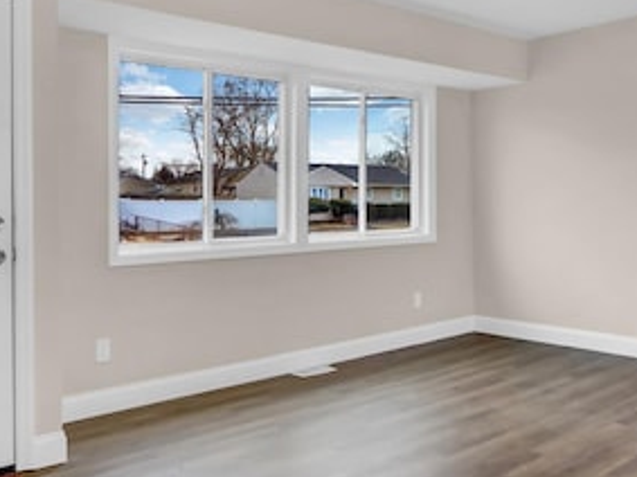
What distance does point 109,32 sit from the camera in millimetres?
4083

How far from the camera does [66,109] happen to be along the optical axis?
13.2 feet

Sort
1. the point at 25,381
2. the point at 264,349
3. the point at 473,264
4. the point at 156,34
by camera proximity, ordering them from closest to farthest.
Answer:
the point at 25,381 < the point at 156,34 < the point at 264,349 < the point at 473,264

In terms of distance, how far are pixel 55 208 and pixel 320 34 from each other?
1.81 metres

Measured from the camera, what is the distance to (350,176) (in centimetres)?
546

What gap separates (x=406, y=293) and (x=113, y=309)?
2.32 metres

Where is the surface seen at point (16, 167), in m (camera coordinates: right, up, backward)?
(-1.32, 0.33, -3.33)

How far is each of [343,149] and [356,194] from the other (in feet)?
1.22

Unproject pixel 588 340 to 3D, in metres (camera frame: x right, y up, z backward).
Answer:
(2.10, -0.79, -5.23)

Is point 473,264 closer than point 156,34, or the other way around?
point 156,34

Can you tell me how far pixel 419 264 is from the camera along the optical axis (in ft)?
18.7

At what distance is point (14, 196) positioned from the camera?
10.9 feet

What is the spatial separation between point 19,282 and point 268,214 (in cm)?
193

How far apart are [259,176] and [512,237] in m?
2.25

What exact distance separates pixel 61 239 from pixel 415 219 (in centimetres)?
287

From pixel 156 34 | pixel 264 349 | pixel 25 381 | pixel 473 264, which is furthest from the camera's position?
pixel 473 264

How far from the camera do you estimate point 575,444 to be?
333 cm

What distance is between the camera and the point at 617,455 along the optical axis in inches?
125

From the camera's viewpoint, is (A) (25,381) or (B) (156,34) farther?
(B) (156,34)

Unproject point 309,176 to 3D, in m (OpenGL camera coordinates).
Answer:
(-0.04, 0.46, -5.09)

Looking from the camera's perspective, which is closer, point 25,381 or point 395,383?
point 25,381

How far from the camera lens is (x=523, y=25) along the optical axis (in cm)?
509

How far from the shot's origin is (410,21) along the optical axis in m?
4.68
